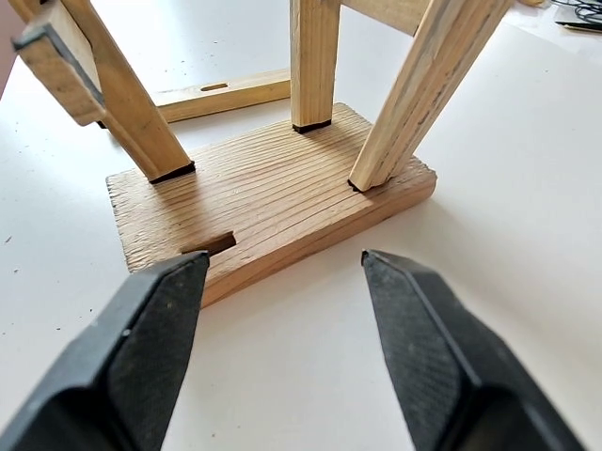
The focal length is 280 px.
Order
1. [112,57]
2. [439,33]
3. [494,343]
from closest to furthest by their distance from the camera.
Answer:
[494,343] → [439,33] → [112,57]

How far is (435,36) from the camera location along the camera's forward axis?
12.3 centimetres

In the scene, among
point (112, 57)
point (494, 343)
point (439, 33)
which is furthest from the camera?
point (112, 57)

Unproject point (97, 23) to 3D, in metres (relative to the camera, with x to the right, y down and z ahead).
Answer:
(-0.103, -0.114, 0.146)

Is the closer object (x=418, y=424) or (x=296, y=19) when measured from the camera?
(x=418, y=424)

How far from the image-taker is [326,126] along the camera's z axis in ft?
0.870

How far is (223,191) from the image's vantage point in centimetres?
21.3

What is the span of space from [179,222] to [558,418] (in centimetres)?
19.6

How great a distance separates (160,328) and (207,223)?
131 millimetres

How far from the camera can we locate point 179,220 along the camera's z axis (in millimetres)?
195

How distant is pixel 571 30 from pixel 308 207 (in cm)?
63.7

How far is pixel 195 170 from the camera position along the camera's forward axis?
0.748ft

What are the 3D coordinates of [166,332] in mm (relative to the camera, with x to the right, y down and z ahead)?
(-32, 23, 72)

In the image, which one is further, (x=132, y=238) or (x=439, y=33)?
(x=132, y=238)

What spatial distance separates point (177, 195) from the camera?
21.0cm

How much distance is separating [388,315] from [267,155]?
0.188 m

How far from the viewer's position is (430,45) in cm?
12.7

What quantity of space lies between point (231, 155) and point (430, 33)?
16.1cm

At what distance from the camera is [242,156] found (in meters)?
0.239

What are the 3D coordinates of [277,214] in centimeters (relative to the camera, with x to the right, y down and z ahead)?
(-1.3, -1.9, 19.7)

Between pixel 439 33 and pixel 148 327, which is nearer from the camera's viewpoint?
pixel 148 327

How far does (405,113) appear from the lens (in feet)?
0.505
